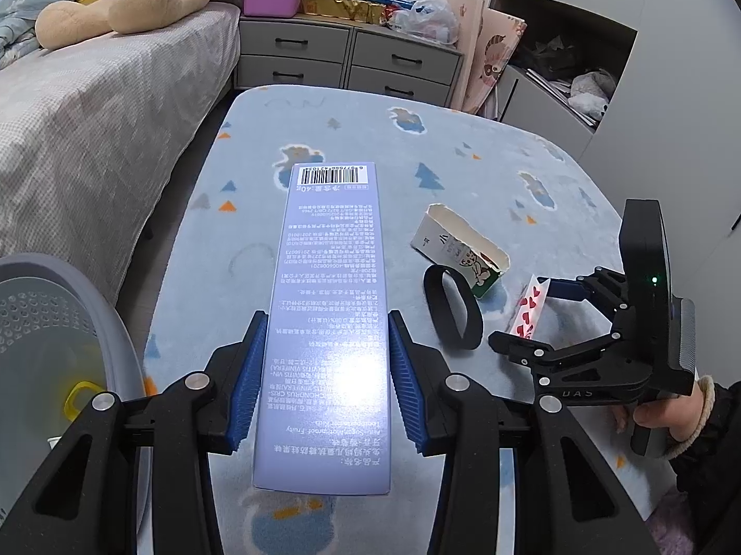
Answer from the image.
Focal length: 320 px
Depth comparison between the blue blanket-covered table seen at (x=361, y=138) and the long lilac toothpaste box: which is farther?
The blue blanket-covered table is further.
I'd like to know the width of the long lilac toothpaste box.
Just about 0.042 m.
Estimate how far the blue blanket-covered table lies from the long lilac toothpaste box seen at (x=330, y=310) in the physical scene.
It's about 0.326 m.
